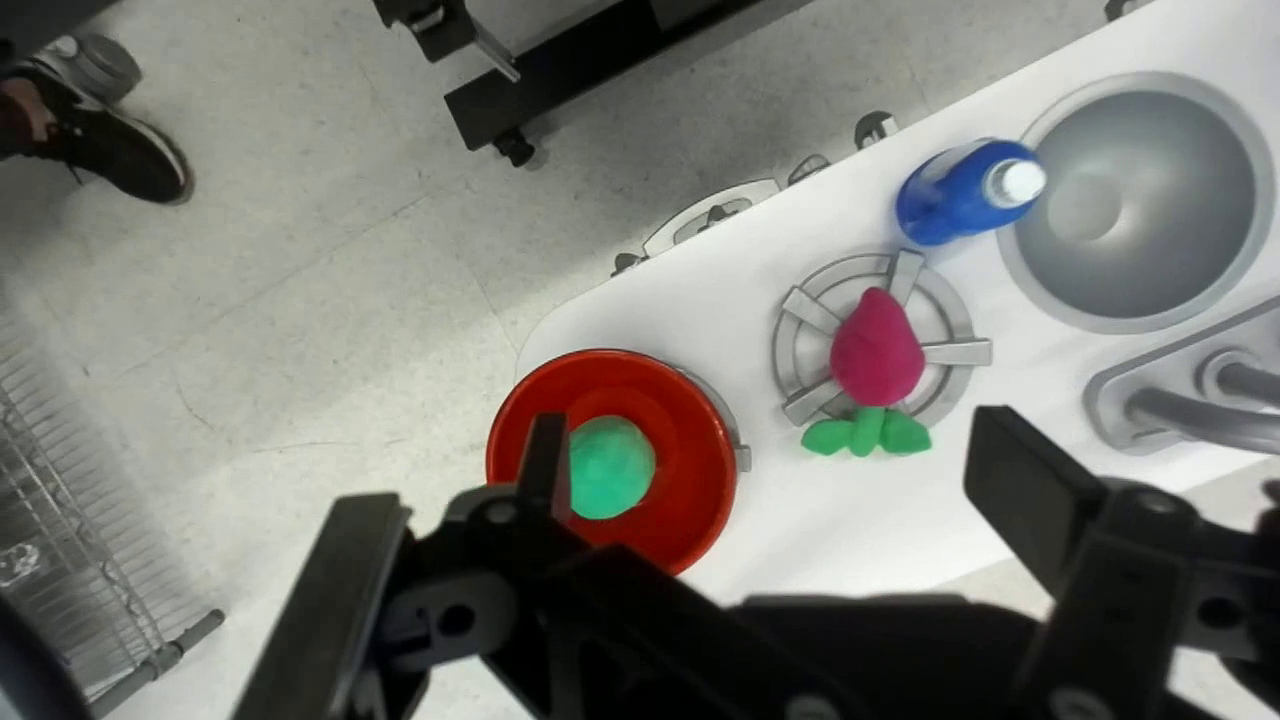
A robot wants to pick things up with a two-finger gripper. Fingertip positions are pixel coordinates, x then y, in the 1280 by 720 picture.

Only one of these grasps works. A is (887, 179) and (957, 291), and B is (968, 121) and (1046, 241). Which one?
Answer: B

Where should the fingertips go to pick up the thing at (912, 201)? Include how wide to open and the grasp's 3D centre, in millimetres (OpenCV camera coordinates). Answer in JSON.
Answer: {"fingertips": [[948, 127], [1031, 257]], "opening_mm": 80, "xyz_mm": [180, -87, 378]}

